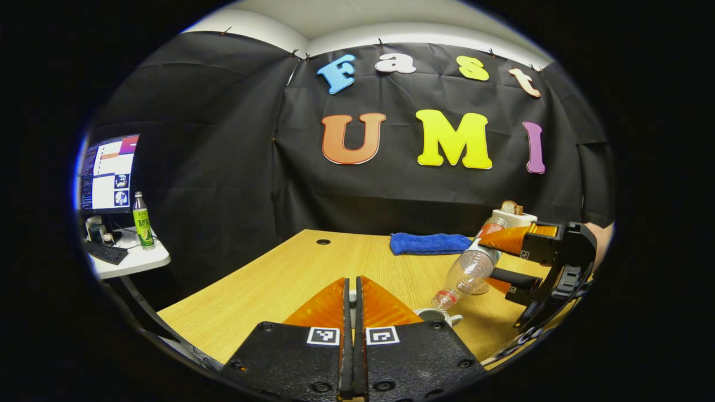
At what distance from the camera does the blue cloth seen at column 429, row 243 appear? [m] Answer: ~0.58 meters
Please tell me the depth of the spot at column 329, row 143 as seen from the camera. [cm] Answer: ~81 centimeters
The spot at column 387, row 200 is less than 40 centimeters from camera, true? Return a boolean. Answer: False
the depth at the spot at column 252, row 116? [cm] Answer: ~69 centimeters
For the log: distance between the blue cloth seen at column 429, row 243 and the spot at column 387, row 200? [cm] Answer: ~26 centimeters
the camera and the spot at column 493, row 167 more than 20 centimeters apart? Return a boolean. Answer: True
